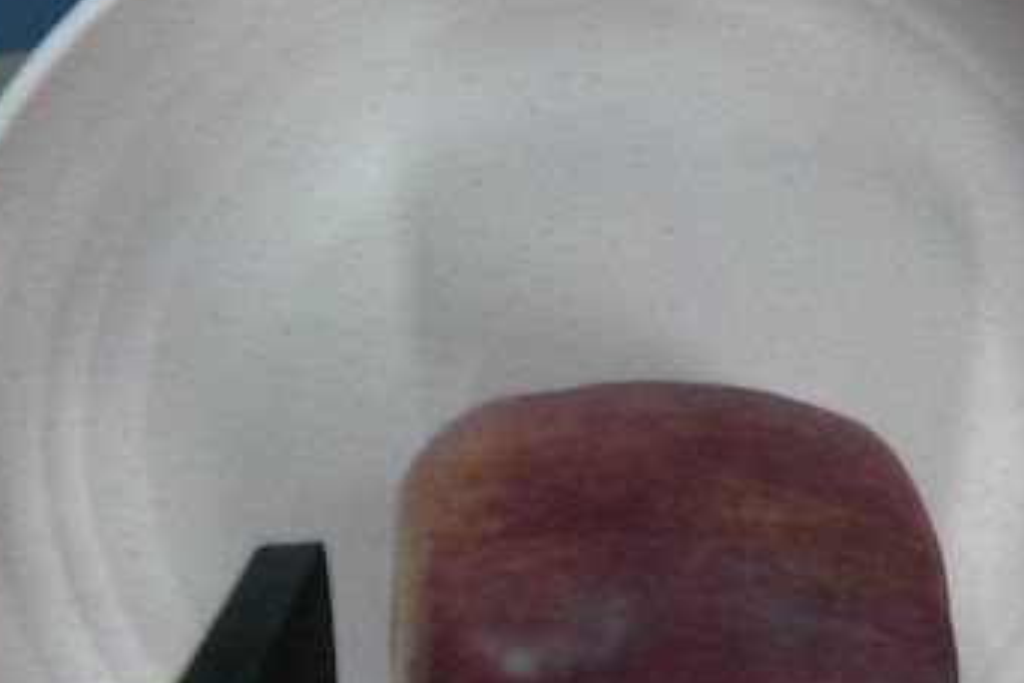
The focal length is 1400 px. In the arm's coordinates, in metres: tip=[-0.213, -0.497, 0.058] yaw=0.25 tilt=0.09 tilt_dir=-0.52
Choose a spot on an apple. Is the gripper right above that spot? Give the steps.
Apple: pixel (678, 672)
Spot straight below the gripper: (750, 573)
Gap right in the image ≈ -0.009 m
Gap up in the image ≈ -0.003 m
Image right, in the arm's axes = (cos(yaw), sin(yaw)) = (cos(0.25), sin(0.25)) = (0.969, 0.247)
Image up, in the arm's axes = (-sin(yaw), cos(yaw)) = (-0.247, 0.969)
Move = gap right · image right + gap up · image up = -0.009 · (0.969, 0.247) + (-0.003) · (-0.247, 0.969) = (-0.008, -0.005) m
Goal = tip + move = (-0.213, -0.497) + (-0.008, -0.005) = (-0.221, -0.502) m
Distance to move = √((-0.008)² + (-0.005)²) = 0.009 m
Lined up (within 0.02 m)? 0.009 < 0.02, so yes
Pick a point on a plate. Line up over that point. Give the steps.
Plate: pixel (570, 121)
Spot straight below the gripper: (750, 573)
Gap right in the image ≈ -0.019 m
Gap up in the image ≈ 0.042 m
Image right, in the arm's axes = (cos(yaw), sin(yaw)) = (cos(0.25), sin(0.25)) = (0.969, 0.247)
Image up, in the arm's axes = (-sin(yaw), cos(yaw)) = (-0.247, 0.969)
Move = gap right · image right + gap up · image up = -0.019 · (0.969, 0.247) + 0.042 · (-0.247, 0.969) = (-0.029, 0.036) m
Goal = tip + move = (-0.213, -0.497) + (-0.029, 0.036) = (-0.242, -0.461) m
Distance to move = √((-0.029)² + 0.036²) = 0.046 m
Already lined up (within 0.02 m)? 0.046 ≥ 0.02, so no
